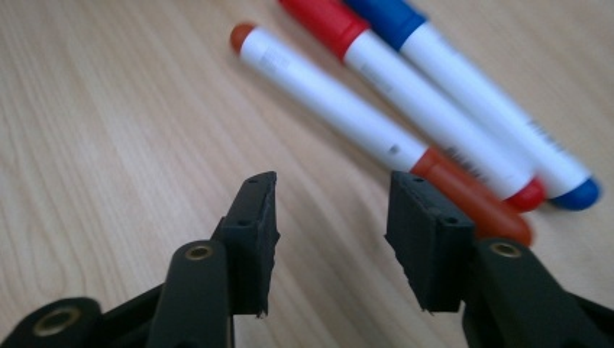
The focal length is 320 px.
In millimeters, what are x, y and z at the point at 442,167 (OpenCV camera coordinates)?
(50, -2, 117)

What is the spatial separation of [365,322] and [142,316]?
0.257 feet

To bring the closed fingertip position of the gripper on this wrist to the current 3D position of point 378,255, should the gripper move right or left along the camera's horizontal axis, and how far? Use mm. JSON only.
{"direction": "right", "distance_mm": 18}

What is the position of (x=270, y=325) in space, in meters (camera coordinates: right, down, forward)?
(-0.013, 0.054, 0.112)

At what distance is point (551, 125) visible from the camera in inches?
5.12

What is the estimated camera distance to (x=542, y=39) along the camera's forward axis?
5.50 inches

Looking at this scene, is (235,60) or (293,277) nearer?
(293,277)

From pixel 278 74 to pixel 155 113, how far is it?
55mm

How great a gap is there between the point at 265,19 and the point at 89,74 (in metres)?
0.08

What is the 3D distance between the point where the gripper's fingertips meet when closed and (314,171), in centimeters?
1.6

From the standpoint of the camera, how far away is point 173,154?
12.7 cm

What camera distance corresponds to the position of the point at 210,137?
12.9cm

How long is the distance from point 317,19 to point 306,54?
1.6 cm

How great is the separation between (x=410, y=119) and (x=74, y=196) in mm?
136

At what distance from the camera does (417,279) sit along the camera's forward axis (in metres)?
0.08

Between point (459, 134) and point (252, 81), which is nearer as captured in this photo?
point (459, 134)

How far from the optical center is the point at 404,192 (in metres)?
0.08

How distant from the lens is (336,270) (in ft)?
0.38

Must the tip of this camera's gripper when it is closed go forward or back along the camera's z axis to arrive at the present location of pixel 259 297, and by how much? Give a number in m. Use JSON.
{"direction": "back", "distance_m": 0.041}

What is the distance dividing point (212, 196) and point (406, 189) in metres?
0.07

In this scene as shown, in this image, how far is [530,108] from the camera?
13.2 centimetres

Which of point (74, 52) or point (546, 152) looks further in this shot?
point (74, 52)

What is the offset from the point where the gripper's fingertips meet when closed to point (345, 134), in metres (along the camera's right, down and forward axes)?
(0.006, -0.022, 0.011)

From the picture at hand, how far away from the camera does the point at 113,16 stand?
5.61 inches

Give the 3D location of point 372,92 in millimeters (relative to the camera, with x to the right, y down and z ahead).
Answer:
(28, -35, 133)
